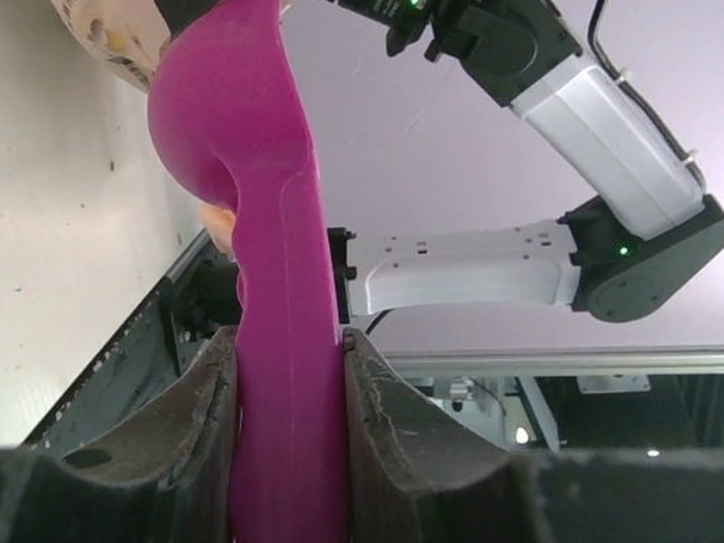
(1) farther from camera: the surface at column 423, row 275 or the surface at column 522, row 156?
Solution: The surface at column 522, row 156.
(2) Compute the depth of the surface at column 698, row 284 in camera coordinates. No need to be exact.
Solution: Approximately 90 cm.
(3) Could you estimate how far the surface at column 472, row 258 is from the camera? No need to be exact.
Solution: Approximately 53 cm.
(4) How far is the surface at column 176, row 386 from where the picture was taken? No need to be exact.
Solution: Approximately 10 cm.
